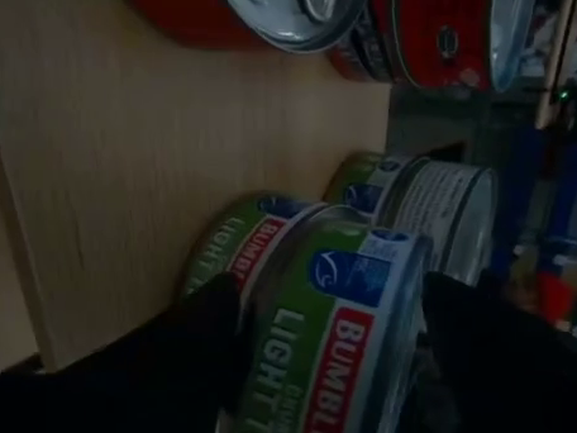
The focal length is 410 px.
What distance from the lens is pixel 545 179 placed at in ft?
10.943

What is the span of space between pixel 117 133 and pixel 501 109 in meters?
3.092

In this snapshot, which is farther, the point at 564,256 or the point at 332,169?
the point at 564,256

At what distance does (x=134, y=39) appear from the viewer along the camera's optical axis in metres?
0.109

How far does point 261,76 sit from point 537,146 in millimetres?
3294

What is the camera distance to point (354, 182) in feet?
0.654

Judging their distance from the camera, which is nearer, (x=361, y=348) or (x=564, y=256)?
(x=361, y=348)

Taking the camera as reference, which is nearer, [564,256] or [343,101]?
[343,101]

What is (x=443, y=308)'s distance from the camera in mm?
91

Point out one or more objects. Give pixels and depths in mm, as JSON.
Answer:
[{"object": "green-label tin", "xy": [333, 328], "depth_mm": 100}]

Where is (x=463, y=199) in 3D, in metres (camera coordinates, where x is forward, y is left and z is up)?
(0.179, -0.077, 0.007)

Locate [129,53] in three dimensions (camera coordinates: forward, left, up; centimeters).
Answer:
(10.9, 4.2, 4.3)

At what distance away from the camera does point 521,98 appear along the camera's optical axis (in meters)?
2.525

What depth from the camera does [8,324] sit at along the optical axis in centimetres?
24.0

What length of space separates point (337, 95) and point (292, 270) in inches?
4.33

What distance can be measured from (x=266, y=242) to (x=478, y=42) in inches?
3.82

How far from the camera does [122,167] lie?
0.115 meters

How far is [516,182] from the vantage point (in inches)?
120.94
